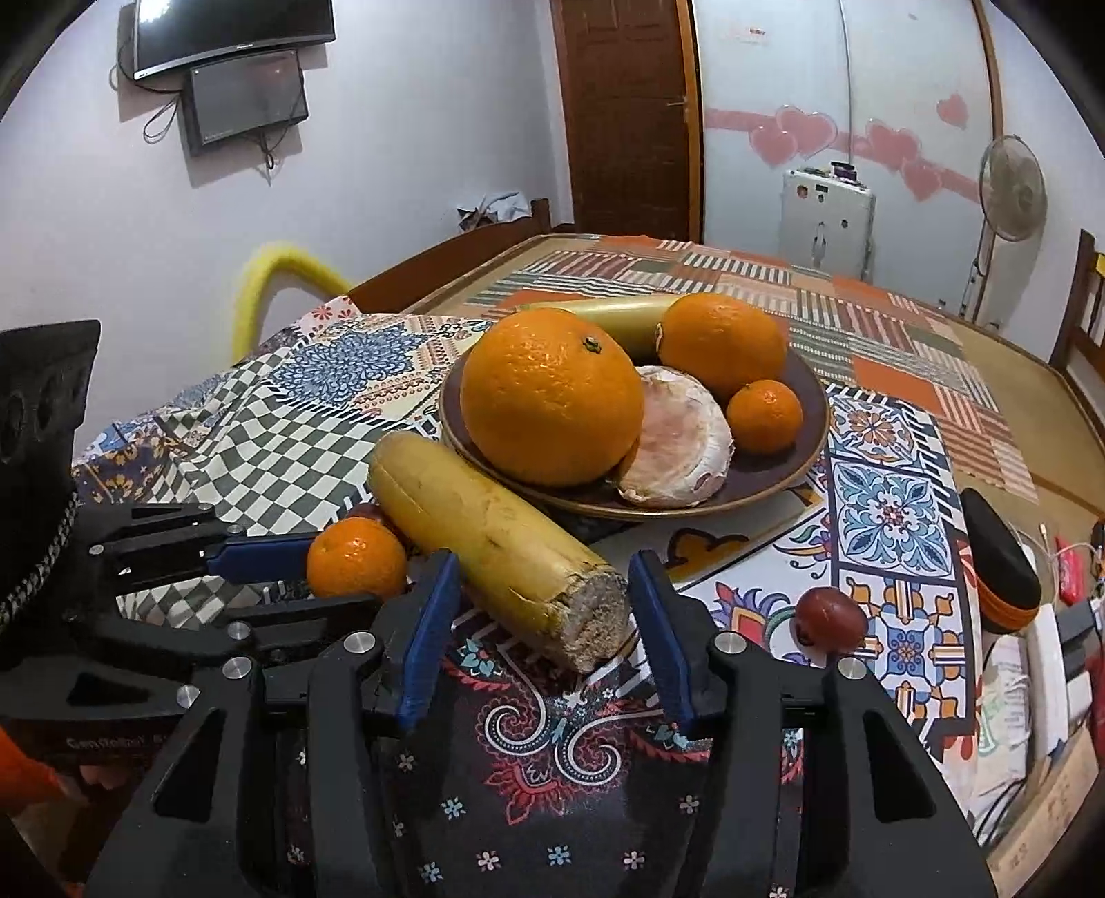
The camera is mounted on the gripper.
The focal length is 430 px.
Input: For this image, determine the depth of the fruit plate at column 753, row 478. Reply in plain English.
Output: The depth is 5.8 in.
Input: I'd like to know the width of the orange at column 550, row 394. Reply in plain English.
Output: My estimate is 2.5 in.
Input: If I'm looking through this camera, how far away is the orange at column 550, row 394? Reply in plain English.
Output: I'd say 5.1 in.
